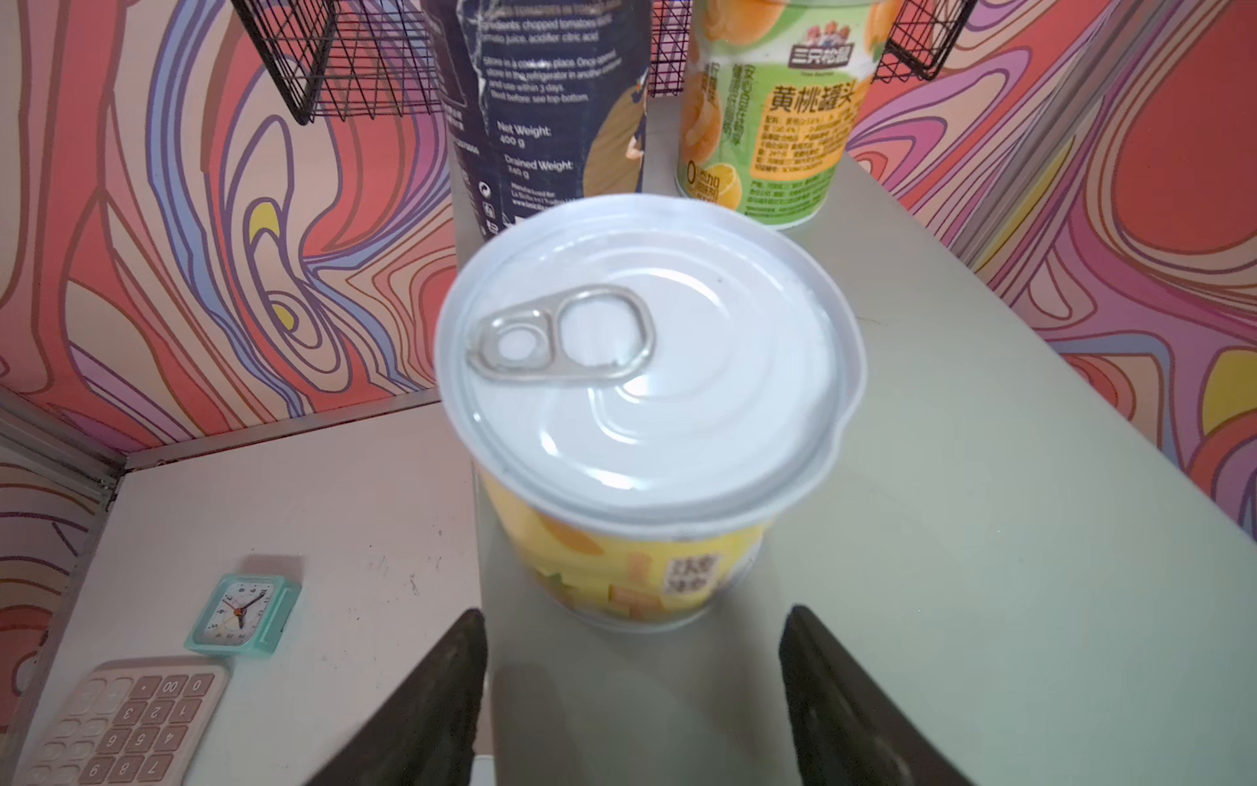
distant one of the calculator @ (124, 732), the yellow can @ (652, 350)	The calculator
the small green clock @ (242, 620) physical width	7 centimetres
the small green clock @ (242, 620) camera depth	40 centimetres
